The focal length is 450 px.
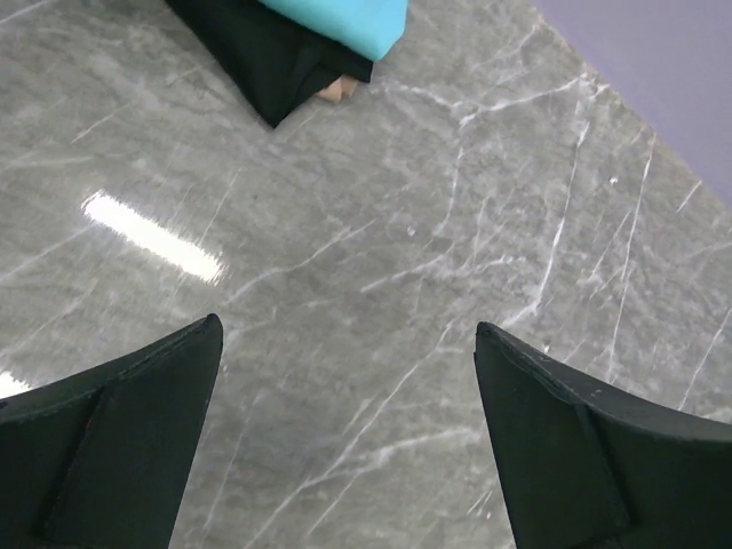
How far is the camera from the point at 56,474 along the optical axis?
71 mm

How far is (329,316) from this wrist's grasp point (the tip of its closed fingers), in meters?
0.193

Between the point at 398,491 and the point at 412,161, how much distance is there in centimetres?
26.9

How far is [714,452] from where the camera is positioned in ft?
0.155

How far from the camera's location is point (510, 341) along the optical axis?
4.81 inches

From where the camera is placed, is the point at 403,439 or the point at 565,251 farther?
the point at 565,251

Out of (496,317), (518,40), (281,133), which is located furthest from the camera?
(518,40)

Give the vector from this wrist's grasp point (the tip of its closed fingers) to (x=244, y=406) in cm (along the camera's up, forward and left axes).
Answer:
(-7.3, 16.4, 7.8)

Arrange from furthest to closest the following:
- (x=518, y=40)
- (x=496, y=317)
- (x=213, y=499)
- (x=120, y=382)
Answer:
(x=518, y=40) → (x=496, y=317) → (x=213, y=499) → (x=120, y=382)

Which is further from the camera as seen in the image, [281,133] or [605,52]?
[605,52]

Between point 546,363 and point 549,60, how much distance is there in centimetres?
43.8

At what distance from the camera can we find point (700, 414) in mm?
510

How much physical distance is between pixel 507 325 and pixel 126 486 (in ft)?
1.188

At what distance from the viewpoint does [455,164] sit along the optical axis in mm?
393

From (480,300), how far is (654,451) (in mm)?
346

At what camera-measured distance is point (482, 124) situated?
40.7cm

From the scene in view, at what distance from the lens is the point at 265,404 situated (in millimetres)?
319

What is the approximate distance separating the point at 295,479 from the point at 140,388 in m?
0.259

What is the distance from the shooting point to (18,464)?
0.209 feet

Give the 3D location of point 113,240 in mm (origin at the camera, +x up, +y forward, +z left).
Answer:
(24, 286, 161)

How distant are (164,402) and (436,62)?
37.5 cm

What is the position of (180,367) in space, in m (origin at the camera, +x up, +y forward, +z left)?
(-0.024, 0.117, 0.048)

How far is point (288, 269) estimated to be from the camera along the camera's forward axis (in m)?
0.331

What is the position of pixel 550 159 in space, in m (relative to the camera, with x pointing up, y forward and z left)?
(0.116, 0.439, -0.183)

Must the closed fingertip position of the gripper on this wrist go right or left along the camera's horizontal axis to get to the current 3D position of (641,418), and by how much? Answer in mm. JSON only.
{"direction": "right", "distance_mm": 52}

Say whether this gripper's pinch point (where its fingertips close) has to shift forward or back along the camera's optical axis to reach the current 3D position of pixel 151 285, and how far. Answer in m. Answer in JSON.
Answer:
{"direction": "forward", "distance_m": 0.144}

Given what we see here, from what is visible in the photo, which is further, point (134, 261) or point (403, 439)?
point (403, 439)
